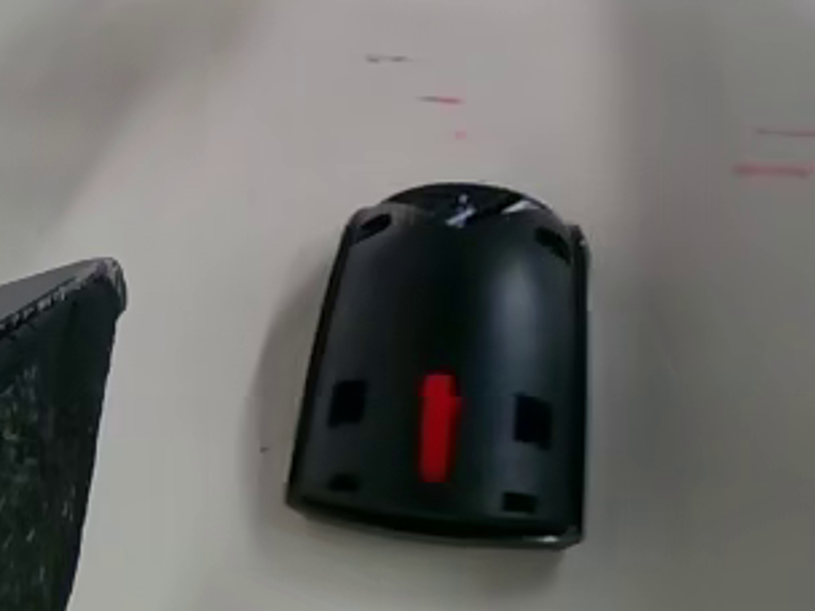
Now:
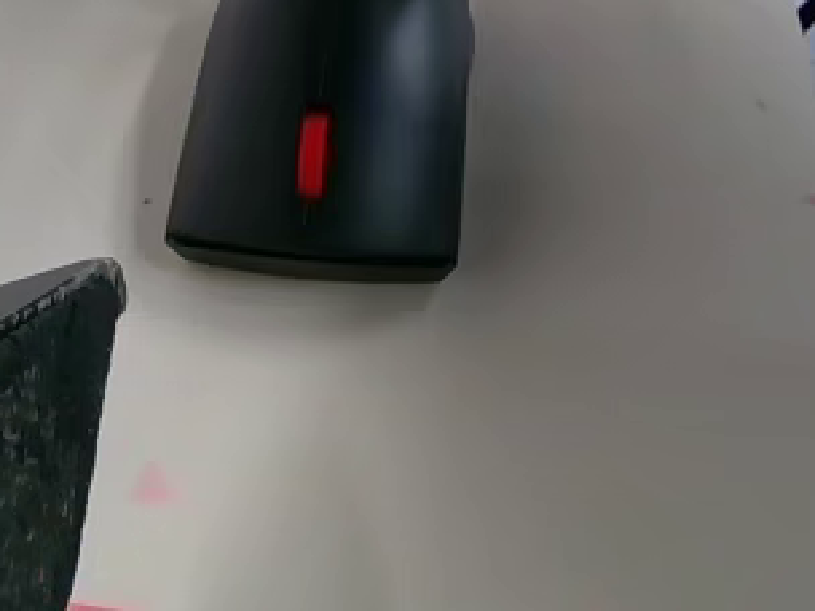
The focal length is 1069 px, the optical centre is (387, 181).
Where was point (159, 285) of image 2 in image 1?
[283, 549]
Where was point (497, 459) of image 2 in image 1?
out of view
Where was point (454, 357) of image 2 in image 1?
out of view
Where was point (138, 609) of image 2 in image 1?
out of view
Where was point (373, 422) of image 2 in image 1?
out of view
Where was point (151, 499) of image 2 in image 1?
out of view
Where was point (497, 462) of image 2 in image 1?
out of view
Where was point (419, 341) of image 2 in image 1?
out of view
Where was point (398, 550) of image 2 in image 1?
out of view
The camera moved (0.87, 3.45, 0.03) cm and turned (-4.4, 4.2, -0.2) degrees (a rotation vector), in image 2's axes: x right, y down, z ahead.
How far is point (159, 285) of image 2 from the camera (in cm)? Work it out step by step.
In image 1: (283, 549)
Lens distortion: small
With the camera's turn undone = (283, 549) rotated by (4.4, -4.2, 0.2) degrees = (205, 462)
Shift in y = 462 - 285 = 177 px
Pixels from centre = 462 - 181 = 281 px
Depth = (focal length · move down - pixels from centre · move ahead) / shift = (1069 · 3.45 - 281 · 0.03) / 177 = (3688.05 - 8.43) / 177 = 3679.62 / 177 = 20.8 cm
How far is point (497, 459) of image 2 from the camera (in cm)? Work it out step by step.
In image 1: out of view, so can't triangulate
Estimated depth ≈ 18.3 cm
